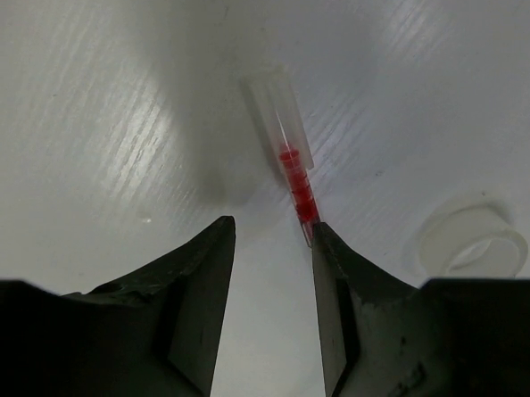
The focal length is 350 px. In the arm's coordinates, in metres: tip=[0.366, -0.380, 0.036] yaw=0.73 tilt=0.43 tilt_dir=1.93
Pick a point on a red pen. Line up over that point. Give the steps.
Red pen: at (294, 178)
Where the gripper would land: (267, 205)
Gap right in the picture ≈ 0.012 m
Gap up in the picture ≈ 0.016 m
Picture right, in the arm's axes = (cos(yaw), sin(yaw)) = (cos(0.73), sin(0.73)) = (0.745, 0.667)
Picture up, in the arm's axes = (-sin(yaw), cos(yaw)) = (-0.667, 0.745)
Move = gap right × picture right + gap up × picture up = 0.012 × (0.745, 0.667) + 0.016 × (-0.667, 0.745) = (-0.002, 0.020) m
Goal = tip + move = (0.366, -0.380) + (-0.002, 0.020) = (0.364, -0.360) m
Distance to move = √((-0.002)² + 0.020²) = 0.02010 m
Lined up before the move (within 0.02 m)? 0.02010 ≥ 0.02, so no
